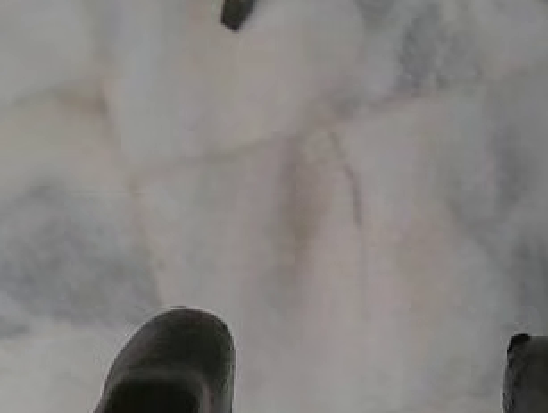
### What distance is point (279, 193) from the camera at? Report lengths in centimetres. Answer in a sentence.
Point (279, 193) appears at a camera distance of 69.9cm.

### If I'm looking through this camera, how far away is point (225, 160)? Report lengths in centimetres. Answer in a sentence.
Point (225, 160) sits 71.4cm from the camera.

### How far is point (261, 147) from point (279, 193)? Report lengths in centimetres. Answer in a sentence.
The actual distance between point (261, 147) and point (279, 193) is close to 4.9cm.

